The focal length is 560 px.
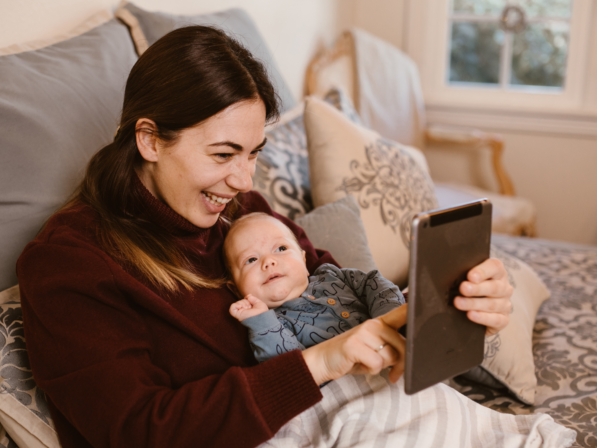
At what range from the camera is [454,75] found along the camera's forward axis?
10.0 ft

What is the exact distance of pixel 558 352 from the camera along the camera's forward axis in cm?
139

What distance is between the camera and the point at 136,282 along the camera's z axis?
0.82 m

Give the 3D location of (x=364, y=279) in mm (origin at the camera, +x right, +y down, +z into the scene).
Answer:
(127, 107, 1077)

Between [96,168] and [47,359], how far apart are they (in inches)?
13.8

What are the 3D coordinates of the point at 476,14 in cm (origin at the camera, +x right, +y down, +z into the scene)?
(92, -109, 292)

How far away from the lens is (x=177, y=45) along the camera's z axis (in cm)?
90

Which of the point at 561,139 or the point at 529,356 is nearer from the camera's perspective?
the point at 529,356

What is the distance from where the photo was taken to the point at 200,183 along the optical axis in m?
0.94

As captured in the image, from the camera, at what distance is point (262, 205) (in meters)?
1.26

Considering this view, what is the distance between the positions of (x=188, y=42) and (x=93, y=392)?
555 mm

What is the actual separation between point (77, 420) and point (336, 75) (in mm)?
2054

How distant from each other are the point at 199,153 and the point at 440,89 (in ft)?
8.02

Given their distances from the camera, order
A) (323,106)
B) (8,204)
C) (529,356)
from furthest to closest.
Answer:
(323,106) → (529,356) → (8,204)

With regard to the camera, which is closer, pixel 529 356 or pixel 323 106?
pixel 529 356

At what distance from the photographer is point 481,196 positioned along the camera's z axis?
8.15 ft

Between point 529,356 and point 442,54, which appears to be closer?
point 529,356

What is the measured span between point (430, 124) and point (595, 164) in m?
0.83

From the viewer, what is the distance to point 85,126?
108cm

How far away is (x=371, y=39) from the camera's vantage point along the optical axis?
2.59 m

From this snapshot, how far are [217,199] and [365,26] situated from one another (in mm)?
2404

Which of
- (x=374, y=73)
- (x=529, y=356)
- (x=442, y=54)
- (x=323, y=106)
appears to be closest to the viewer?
(x=529, y=356)

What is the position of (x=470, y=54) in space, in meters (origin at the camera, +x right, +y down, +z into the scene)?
(0.91, -0.90, 2.99)
